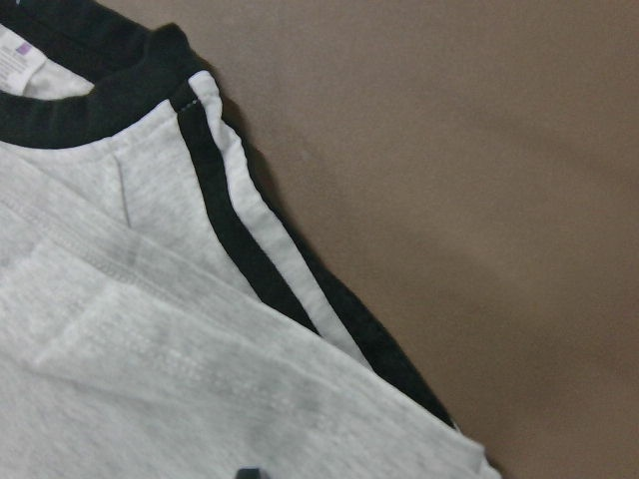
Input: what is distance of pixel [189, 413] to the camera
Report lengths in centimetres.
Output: 16.4
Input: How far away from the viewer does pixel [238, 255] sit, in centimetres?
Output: 16.6
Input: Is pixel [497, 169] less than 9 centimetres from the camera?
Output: no
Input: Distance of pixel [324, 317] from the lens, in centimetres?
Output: 15.9
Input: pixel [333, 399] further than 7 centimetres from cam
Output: yes
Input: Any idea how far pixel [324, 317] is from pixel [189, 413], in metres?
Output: 0.060
